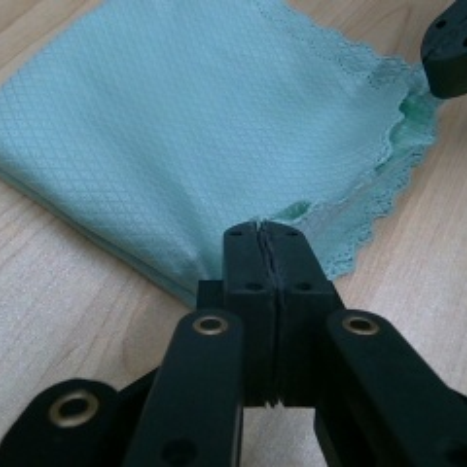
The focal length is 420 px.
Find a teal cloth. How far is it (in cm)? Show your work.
Position in the image: (199, 117)
Edges: (63, 32), (370, 227)
Size in the image = √((370 - 63)² + (227 - 32)²) = 364 px
True size ≈ 12.3 cm
Distance from the camera = focal length · true size / size in the image = 420 · 12.3 / 364 = 14.2 cm
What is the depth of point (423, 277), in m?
0.13
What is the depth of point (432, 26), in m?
0.14
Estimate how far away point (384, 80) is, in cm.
16.1
